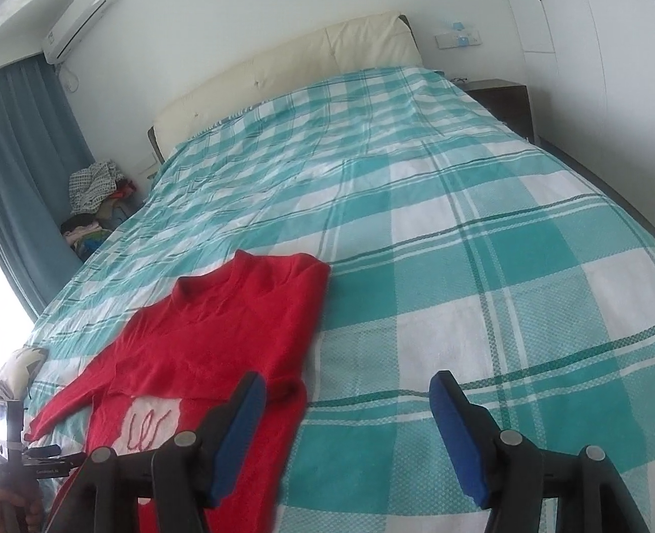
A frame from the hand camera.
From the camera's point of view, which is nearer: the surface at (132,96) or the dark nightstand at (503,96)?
the dark nightstand at (503,96)
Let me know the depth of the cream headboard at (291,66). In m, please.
about 1.3 meters
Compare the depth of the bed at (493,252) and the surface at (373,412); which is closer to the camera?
the surface at (373,412)
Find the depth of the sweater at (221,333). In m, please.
about 0.3 meters
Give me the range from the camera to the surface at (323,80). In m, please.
about 1.3 meters
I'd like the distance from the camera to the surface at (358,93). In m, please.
about 1.2 meters
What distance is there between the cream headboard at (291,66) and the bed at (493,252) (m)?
about 1.5 meters
